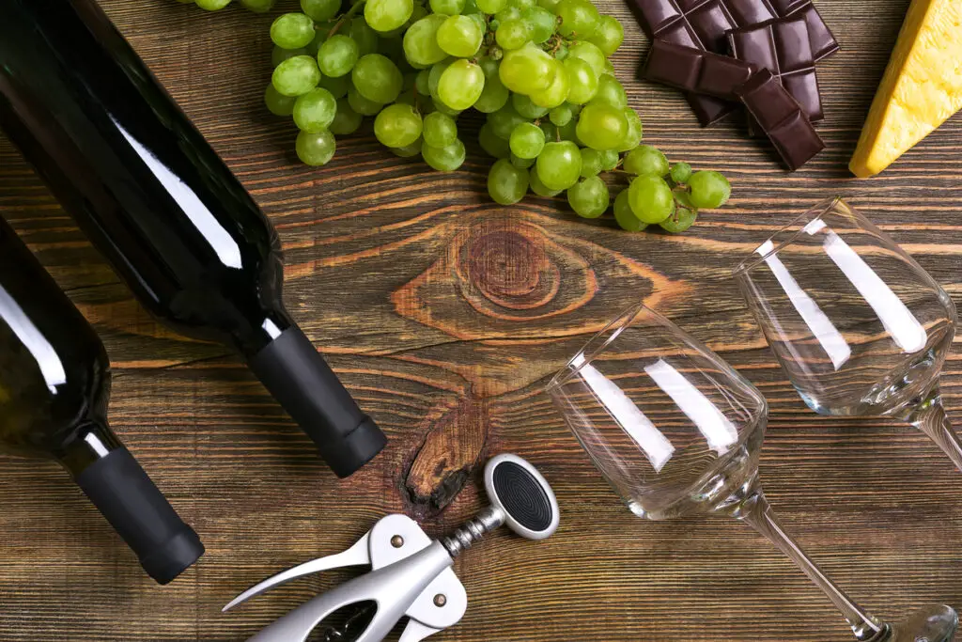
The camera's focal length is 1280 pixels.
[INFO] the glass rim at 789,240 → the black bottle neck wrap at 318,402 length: 22.8 centimeters
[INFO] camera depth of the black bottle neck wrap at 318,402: 57.8 centimeters
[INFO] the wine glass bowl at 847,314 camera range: 58.3 centimeters
